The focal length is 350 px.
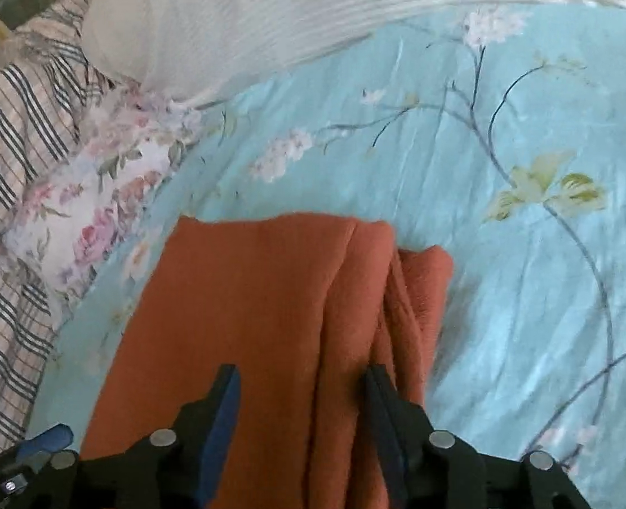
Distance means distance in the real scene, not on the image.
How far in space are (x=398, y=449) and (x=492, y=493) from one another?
0.091ft

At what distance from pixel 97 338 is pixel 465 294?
1.368 feet

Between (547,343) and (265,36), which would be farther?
(265,36)

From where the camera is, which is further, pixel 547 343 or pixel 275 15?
pixel 275 15

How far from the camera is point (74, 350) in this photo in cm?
39.8

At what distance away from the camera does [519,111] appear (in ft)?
0.623

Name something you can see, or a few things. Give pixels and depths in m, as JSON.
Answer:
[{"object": "cloth", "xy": [247, 307], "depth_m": 0.175}]

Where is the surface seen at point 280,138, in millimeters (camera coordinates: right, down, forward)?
(-33, -118, 339)

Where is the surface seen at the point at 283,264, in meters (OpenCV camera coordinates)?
(-0.015, 0.005, 0.176)

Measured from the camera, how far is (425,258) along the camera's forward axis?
15.7cm

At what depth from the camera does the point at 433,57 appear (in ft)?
0.848

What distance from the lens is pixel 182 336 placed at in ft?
0.637

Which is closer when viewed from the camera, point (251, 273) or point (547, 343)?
point (547, 343)

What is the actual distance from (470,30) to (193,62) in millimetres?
399

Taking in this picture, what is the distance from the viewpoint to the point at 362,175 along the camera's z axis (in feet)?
0.810

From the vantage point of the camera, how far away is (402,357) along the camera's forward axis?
4.97 inches

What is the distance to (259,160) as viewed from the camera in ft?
1.125

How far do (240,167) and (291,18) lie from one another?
0.197 meters
